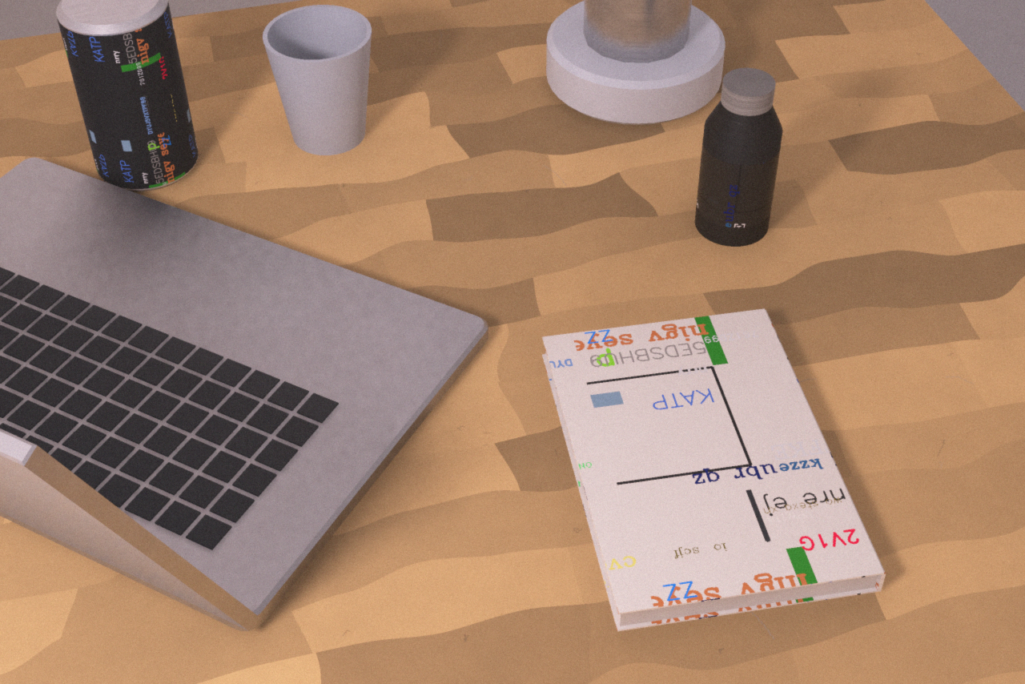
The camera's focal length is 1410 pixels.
<question>I'd like to know the distance between the book at column 704, row 471 and the laptop at column 198, row 389. Measure in metres. Round it. Digits only.</question>
<answer>0.27</answer>
<question>Given the book at column 704, row 471 and the point at column 711, row 155, return the one farther from the camera.</question>
<answer>point at column 711, row 155</answer>
<question>I'd like the distance from the camera to the can at column 130, row 90. Measure in metres. Round it. Digits only.</question>
<answer>0.85</answer>
<question>I'm trying to tell which is farther from the camera, the cup at column 325, row 84 or the laptop at column 198, row 389.</question>
<answer>cup</answer>
<question>Compute the norm of the vector from the cup at column 325, row 84 to the can at column 130, row 90. Measure in metres. Round it. Digits only.</question>
<answer>0.12</answer>
<question>Which sits closer to the camera, the point at column 325, row 32 or the point at column 293, row 400, in this frame?</question>
<answer>point at column 293, row 400</answer>
<question>Can you tell how much farther the camera is from the point at column 185, row 64 than from the point at column 1022, row 336? Measure in metres. Round it. Digits only.</question>
<answer>0.21</answer>
